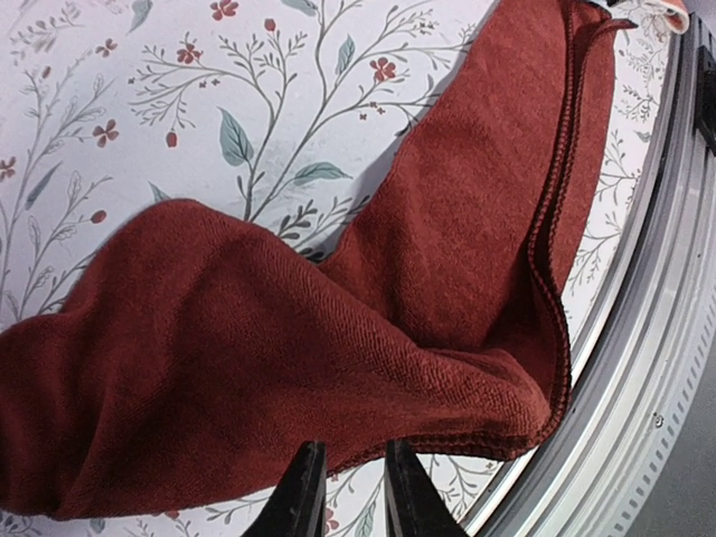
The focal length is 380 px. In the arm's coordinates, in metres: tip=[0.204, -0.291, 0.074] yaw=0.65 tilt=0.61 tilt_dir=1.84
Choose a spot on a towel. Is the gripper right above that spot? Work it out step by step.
Towel: pixel (203, 351)
Where the gripper would land: (326, 413)
Error right in the image ≈ -0.048 m
Error up in the image ≈ 0.023 m
Image right, in the arm's axes = (cos(yaw), sin(yaw)) = (cos(0.65), sin(0.65)) = (0.796, 0.605)
Image up, in the arm's axes = (-sin(yaw), cos(yaw)) = (-0.605, 0.796)
Move = error right × image right + error up × image up = -0.048 × (0.796, 0.605) + 0.023 × (-0.605, 0.796) = (-0.052, -0.011) m
Goal = tip + move = (0.204, -0.291) + (-0.052, -0.011) = (0.152, -0.302) m
Distance to move = √((-0.052)² + (-0.011)²) = 0.053 m
Lined up (within 0.02 m)? 0.053 ≥ 0.02, so no
